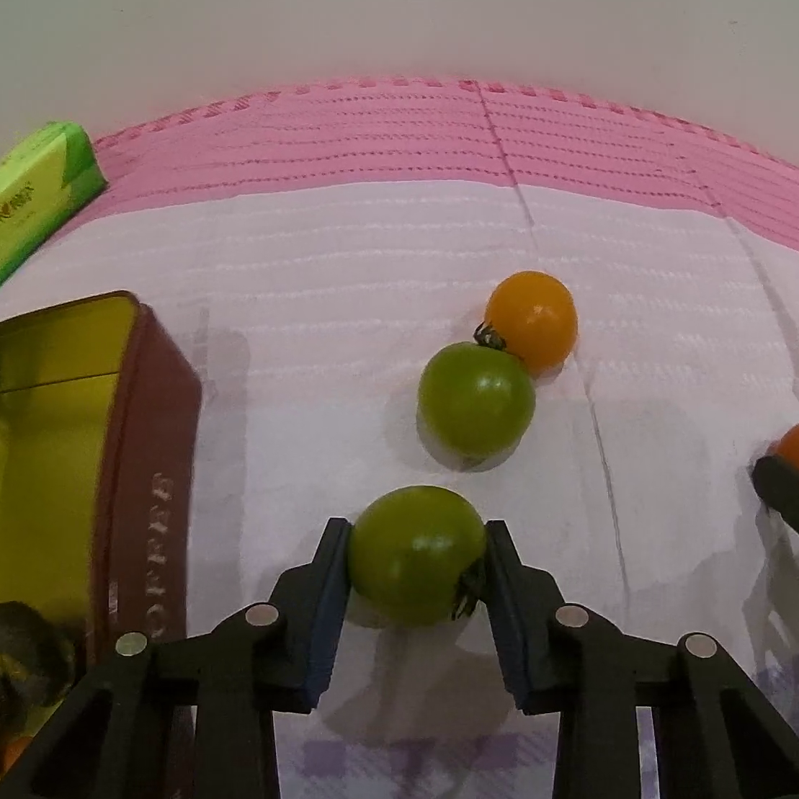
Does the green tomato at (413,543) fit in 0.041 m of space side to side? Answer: yes
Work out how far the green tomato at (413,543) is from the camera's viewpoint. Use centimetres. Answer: 9.8 cm
